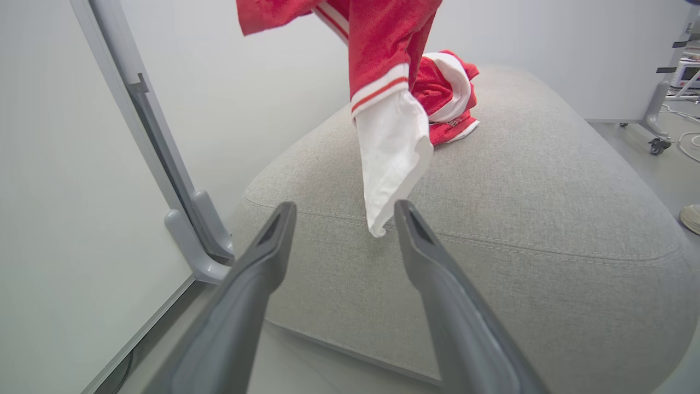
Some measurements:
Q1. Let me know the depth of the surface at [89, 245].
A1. 41.4 cm

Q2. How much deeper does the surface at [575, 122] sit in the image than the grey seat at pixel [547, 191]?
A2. 14.2 cm

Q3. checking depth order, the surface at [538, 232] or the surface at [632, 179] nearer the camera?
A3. the surface at [538, 232]

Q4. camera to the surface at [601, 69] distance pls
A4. 100.0 cm

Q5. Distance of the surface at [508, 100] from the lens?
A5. 50.8 cm

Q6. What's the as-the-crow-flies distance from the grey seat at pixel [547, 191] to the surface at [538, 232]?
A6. 5.5 cm

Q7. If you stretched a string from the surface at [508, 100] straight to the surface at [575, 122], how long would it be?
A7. 12.4 cm

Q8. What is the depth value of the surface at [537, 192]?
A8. 27.5 cm

